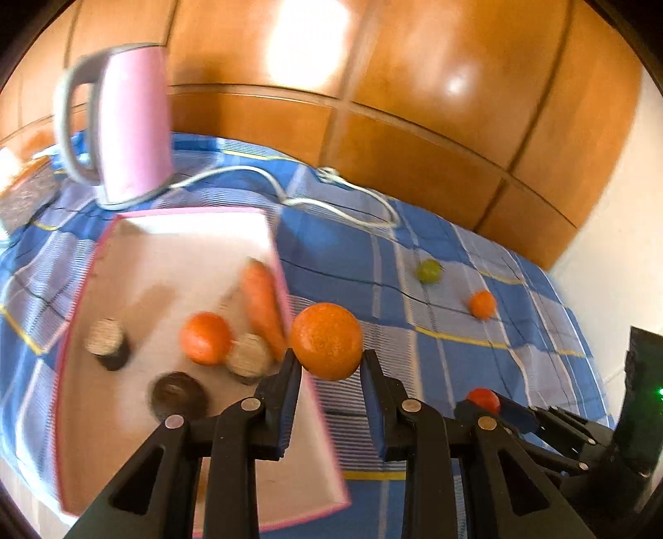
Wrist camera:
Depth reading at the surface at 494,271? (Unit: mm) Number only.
412
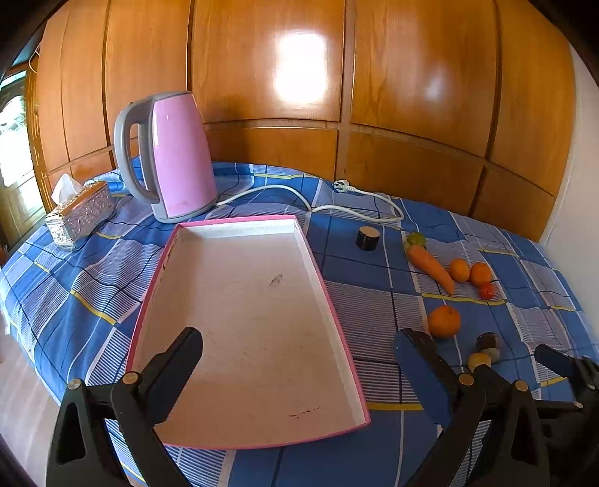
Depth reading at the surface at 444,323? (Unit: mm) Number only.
202
